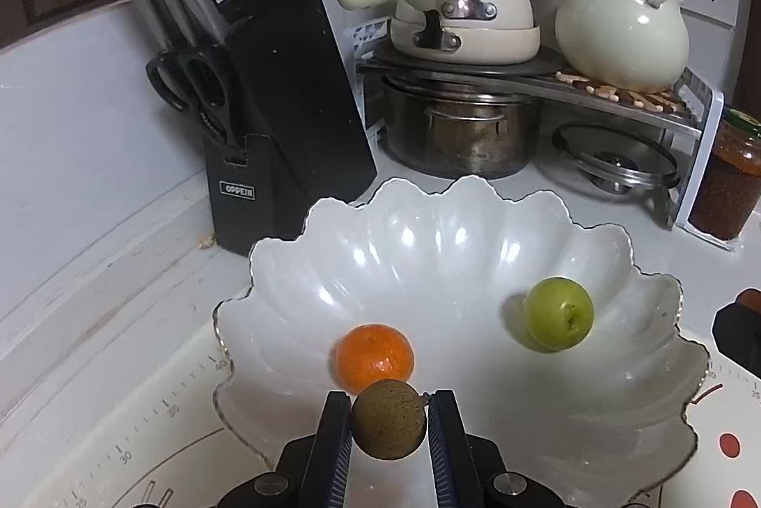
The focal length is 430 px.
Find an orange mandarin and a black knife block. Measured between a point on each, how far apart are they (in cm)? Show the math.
Orange mandarin: pixel (374, 356), depth ≈ 24.5 cm
Black knife block: pixel (283, 115), depth ≈ 29.8 cm
Offset across the image ≈ 18.6 cm
Depth offset = 29.8 − 24.5 = 5.3 cm
Total distance = √(offset across the image² + depth offset²) = √(18.6² + 5.3²) = 19.3 cm
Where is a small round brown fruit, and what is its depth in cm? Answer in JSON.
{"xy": [390, 419], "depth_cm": 11.1}
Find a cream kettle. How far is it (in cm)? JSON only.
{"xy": [620, 30], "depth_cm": 32.5}
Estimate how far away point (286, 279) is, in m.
0.284
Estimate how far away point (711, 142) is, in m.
0.312
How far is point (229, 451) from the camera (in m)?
0.243
